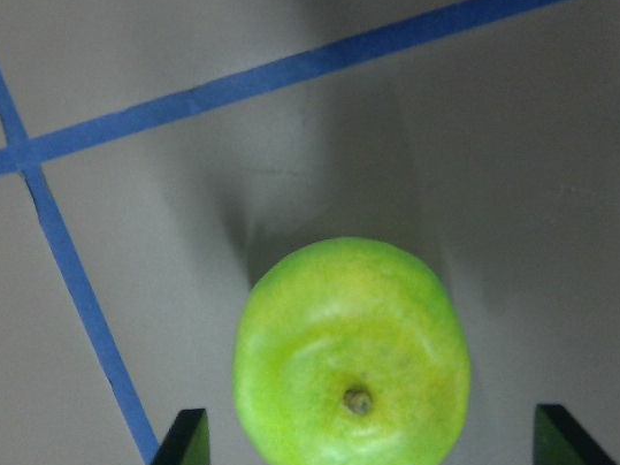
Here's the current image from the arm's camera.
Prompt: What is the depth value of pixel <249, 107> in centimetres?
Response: 20

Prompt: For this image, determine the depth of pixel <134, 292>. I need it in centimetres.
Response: 22

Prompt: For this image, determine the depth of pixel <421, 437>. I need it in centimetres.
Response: 16

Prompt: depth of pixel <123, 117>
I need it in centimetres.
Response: 20

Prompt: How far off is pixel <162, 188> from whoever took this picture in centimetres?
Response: 21

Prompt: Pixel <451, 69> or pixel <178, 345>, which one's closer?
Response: pixel <451, 69>

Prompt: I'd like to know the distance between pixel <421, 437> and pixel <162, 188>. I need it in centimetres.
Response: 13

